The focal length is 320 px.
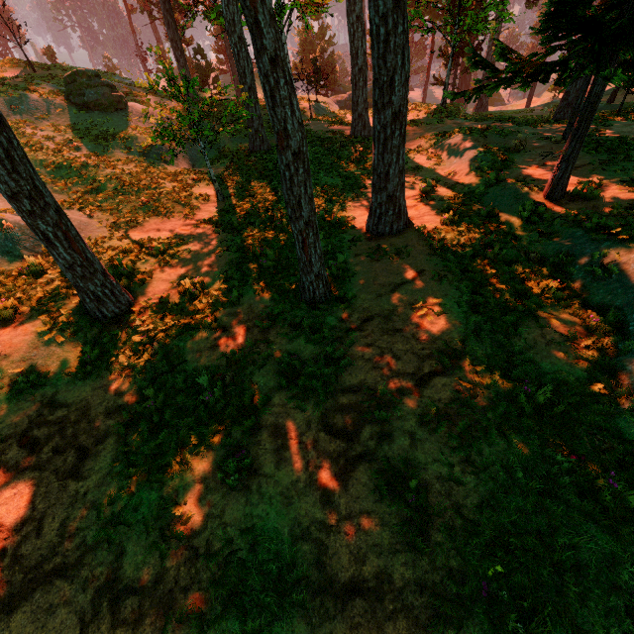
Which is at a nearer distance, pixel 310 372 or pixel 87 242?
pixel 310 372

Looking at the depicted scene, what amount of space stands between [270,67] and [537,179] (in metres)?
10.2

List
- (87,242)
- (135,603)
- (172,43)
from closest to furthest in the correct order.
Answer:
(135,603), (87,242), (172,43)

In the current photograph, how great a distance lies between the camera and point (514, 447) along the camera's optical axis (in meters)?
4.86

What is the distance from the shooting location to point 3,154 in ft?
19.7

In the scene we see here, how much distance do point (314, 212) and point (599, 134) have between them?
52.9ft

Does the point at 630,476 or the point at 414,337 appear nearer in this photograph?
the point at 630,476

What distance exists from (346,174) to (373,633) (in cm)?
1572

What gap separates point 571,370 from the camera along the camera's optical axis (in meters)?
5.71

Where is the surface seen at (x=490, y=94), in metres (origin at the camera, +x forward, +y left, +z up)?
(8.28, -4.54, 5.81)

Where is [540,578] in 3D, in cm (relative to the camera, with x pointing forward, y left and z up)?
(373, -263, -308)

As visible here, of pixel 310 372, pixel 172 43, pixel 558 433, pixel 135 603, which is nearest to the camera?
pixel 135 603

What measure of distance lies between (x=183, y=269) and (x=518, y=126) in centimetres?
1819

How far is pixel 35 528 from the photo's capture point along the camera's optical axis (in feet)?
16.4

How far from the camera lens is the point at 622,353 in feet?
18.7

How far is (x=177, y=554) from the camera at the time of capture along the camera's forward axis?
14.9 ft

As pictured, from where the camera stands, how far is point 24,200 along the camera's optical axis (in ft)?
21.4

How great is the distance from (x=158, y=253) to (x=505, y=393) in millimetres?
10941

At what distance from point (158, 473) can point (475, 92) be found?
11.7 meters

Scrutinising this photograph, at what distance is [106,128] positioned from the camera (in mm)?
18078

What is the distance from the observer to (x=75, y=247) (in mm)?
7594

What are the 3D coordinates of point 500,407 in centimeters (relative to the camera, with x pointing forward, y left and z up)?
(530, -308, -152)

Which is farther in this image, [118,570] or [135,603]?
[118,570]
